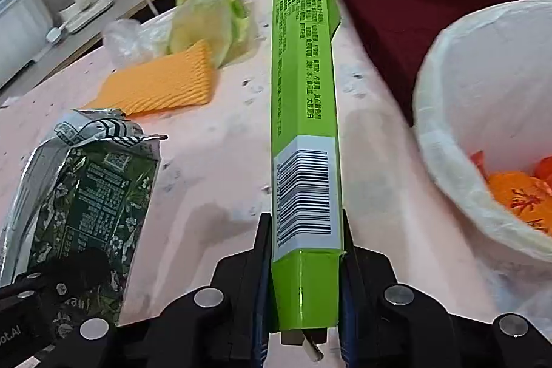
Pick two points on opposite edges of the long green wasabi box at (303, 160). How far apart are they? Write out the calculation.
Actual span: about 2.0 cm
Edges: (271, 160), (339, 160)
Span in pixels = 339 - 271 = 68 px
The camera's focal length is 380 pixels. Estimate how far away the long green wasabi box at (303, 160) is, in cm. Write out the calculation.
Distance from the camera = focal length * actual span / span in pixels = 380 * 2.0 / 68 = 11.2 cm
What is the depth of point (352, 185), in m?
0.230
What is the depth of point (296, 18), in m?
0.127
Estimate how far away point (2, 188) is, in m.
0.377
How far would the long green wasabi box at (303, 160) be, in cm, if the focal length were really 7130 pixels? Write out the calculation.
Distance from the camera = focal length * actual span / span in pixels = 7130 * 2.0 / 68 = 209.7 cm
